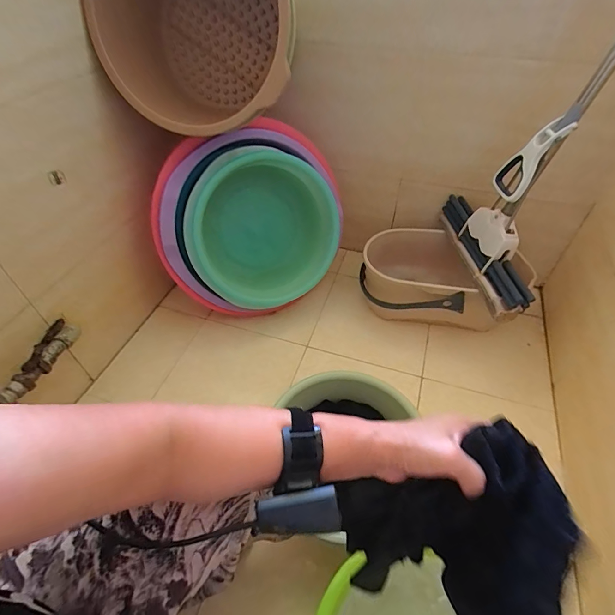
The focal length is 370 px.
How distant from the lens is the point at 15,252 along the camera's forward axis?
0.638 meters

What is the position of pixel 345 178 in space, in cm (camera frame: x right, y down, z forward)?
(11.2, -37.9, 108.0)

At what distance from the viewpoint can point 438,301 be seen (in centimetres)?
87.8

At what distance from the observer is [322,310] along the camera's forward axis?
1.041m

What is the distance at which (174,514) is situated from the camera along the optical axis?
33.8 centimetres

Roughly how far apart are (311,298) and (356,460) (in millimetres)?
766

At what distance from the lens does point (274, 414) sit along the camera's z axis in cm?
33.8

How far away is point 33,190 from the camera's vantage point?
2.074ft

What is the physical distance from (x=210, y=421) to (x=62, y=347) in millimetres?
582

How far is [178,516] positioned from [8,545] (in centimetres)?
13.9

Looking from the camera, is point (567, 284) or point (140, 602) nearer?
point (140, 602)

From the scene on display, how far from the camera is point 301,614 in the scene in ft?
1.939

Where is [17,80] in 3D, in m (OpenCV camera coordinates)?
(-0.425, -0.333, 0.537)

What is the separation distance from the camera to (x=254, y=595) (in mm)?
604

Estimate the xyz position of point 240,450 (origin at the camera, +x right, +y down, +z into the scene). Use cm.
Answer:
(-5.7, 12.3, 31.6)

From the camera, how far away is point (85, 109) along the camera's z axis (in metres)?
0.689

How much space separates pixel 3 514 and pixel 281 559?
1.788 ft

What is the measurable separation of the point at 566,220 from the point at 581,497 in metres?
0.653

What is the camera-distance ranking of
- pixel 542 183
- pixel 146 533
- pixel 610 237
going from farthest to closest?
pixel 542 183, pixel 610 237, pixel 146 533

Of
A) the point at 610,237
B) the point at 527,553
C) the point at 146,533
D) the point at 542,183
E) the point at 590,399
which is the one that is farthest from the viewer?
the point at 542,183

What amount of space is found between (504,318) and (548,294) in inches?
13.84

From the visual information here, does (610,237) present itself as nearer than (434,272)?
Yes

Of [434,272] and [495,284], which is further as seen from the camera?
[434,272]
